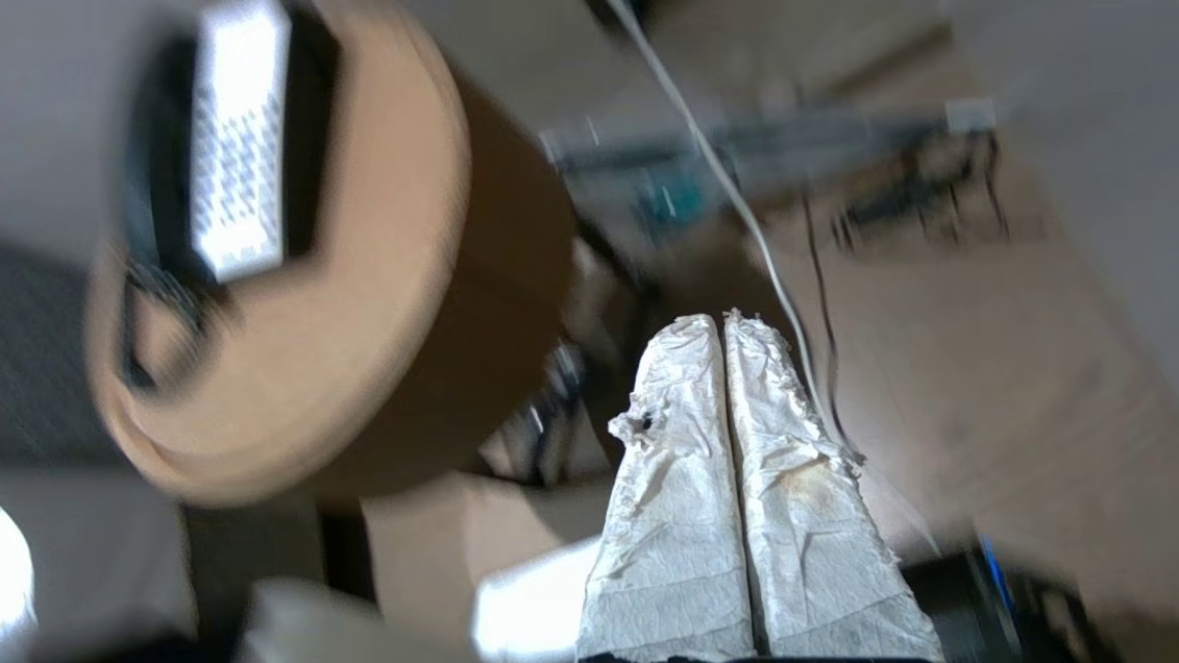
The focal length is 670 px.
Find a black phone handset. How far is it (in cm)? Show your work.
Pixel: (228, 128)
Edges: (124, 184), (317, 210)
Size in pixels = sqrt((317 - 124)^2 + (210 - 184)^2) = 195 px
Physical size ≈ 13.5 cm
Depth = focal length * physical size / size in pixels = 670 * 13.5 / 195 = 46.4 cm
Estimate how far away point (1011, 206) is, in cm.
82.2
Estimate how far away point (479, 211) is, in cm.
45.4
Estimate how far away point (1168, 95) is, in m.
0.477
